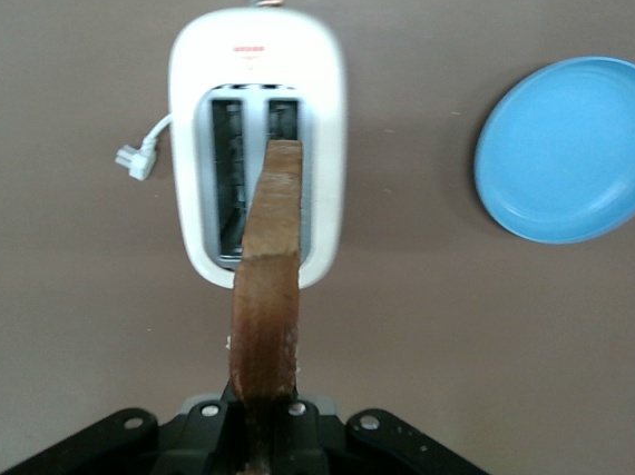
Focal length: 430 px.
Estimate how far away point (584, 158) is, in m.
0.465
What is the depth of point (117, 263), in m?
0.548
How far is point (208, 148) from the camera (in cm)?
32.6
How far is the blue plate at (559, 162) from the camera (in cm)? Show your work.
Actual size ~ 19.7 cm
Edge pixels: (559, 62), (559, 243)
Apparent size = 243 - 62 = 181 px
Depth = focal length * actual size / apparent size = 430 * 19.7 / 181 = 46.8 cm
